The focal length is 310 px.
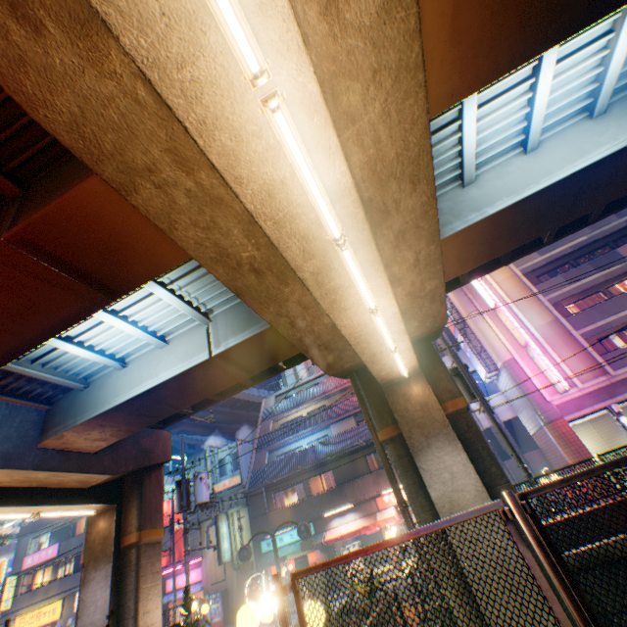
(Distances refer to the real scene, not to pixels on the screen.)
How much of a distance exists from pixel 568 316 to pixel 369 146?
24.4 metres

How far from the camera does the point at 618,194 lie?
8.94 meters

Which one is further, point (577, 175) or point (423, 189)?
point (577, 175)

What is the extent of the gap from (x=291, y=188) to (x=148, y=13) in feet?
7.03

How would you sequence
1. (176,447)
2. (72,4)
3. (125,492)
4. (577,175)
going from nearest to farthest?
(72,4) < (577,175) < (125,492) < (176,447)

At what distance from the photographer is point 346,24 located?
359 centimetres

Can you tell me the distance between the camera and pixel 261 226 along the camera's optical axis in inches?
183

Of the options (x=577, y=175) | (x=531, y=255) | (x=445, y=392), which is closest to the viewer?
(x=577, y=175)

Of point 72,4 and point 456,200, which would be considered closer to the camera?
point 72,4

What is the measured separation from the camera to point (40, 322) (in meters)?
6.71

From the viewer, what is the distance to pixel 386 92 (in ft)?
14.0

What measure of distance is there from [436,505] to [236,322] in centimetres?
809

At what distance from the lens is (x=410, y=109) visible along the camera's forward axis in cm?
454

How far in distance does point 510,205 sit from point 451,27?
4.76 meters

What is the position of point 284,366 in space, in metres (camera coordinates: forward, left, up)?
(14.51, 1.34, -2.47)

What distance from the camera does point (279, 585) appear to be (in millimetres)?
3254

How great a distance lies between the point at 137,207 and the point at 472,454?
1095 cm

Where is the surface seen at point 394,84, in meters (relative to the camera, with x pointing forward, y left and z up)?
(4.22, -1.09, 3.08)

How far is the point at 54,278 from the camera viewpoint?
236 inches

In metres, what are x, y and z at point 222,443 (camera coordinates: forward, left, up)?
(72.75, 21.03, -30.12)

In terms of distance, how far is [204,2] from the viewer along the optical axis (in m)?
2.70

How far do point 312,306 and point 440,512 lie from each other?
23.8 ft

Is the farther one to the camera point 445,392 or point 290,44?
point 445,392
